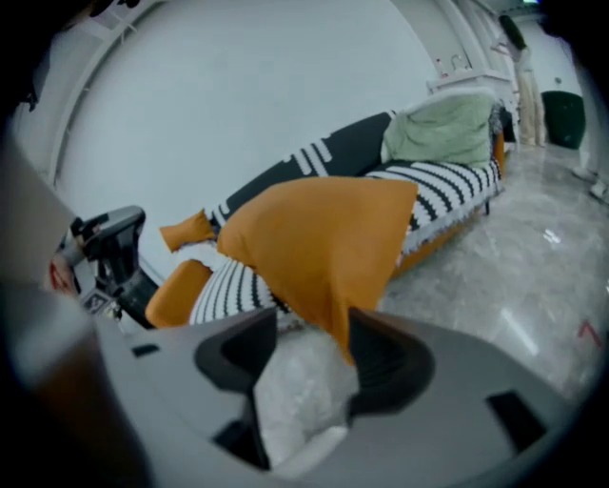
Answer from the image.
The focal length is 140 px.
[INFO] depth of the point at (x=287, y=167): 75.2 cm.
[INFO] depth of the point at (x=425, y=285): 44.1 cm.
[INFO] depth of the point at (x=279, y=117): 68.3 cm.
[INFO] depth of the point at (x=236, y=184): 82.2 cm.
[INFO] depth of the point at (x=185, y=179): 74.3 cm.
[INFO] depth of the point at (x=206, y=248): 75.2 cm.
